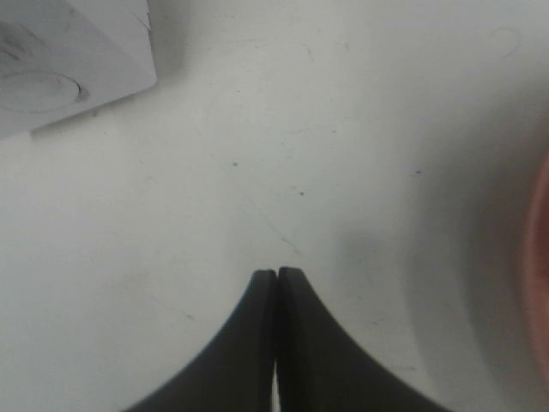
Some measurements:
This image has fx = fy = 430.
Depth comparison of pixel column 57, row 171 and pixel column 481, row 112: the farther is pixel column 57, row 171.
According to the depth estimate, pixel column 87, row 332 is 21.3 cm from the camera.
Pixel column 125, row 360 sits 20.8 cm from the camera.
